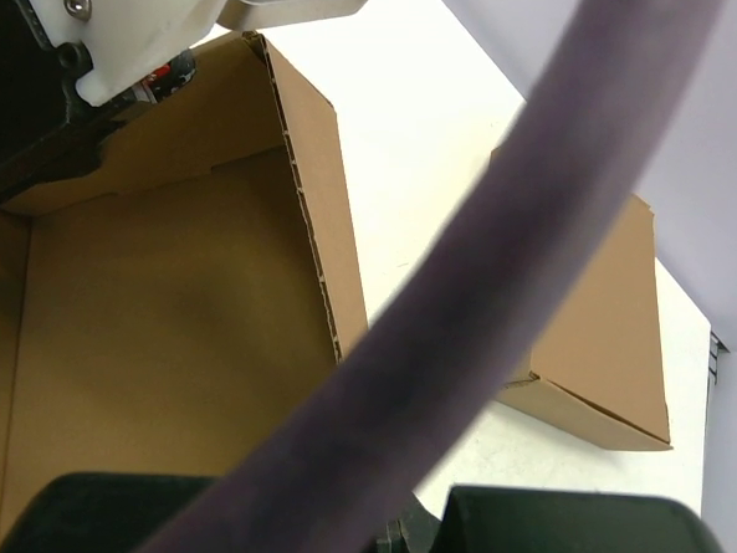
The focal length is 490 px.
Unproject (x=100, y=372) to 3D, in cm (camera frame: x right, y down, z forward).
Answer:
(-11.5, 4.1, 20.7)

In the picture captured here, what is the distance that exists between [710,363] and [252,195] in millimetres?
700

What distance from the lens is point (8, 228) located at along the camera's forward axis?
0.230 metres

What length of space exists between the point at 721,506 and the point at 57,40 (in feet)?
2.387

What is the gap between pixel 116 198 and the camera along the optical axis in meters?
0.227

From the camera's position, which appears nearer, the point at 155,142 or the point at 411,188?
the point at 155,142

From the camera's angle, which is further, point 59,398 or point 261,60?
point 59,398

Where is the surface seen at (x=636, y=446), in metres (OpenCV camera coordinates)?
(0.232, 0.147, 0.420)

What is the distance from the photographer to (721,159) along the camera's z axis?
1.821 ft

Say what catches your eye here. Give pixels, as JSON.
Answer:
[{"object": "purple cable", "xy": [494, 240]}, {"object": "raised wall", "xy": [326, 191]}]

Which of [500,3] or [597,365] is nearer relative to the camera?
[597,365]

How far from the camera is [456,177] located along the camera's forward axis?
46.2cm

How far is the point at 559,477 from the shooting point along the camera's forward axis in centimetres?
40.8

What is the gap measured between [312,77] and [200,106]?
24.3 cm

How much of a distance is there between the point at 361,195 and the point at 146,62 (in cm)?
29.6

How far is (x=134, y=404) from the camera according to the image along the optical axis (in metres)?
0.199

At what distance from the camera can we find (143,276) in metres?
0.213

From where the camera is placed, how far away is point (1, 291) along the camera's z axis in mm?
222
